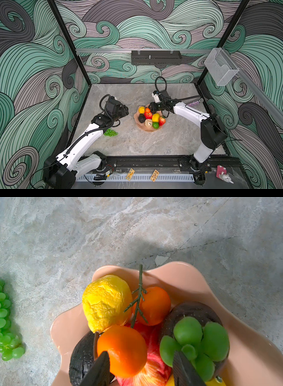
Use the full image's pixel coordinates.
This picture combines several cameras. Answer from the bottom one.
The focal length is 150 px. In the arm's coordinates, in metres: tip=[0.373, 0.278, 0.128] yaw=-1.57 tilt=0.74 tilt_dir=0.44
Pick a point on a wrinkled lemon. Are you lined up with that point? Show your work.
Wrinkled lemon: at (106, 302)
Going straight down, the gripper lands at: (158, 341)
Gap right in the picture ≈ -0.047 m
Gap up in the picture ≈ 0.034 m
Picture right, in the arm's axes = (cos(yaw), sin(yaw)) = (cos(-1.57), sin(-1.57)) = (0.001, -1.000)
Picture up, in the arm's axes = (-sin(yaw), cos(yaw)) = (1.000, 0.001)
Move = gap right × picture right + gap up × picture up = -0.047 × (0.001, -1.000) + 0.034 × (1.000, 0.001) = (0.034, 0.047) m
Goal = tip + move = (0.373, 0.278) + (0.034, 0.047) = (0.407, 0.325) m
Distance to move = √(0.034² + 0.047²) = 0.058 m
Lined up (within 0.02 m)? 0.058 ≥ 0.02, so no
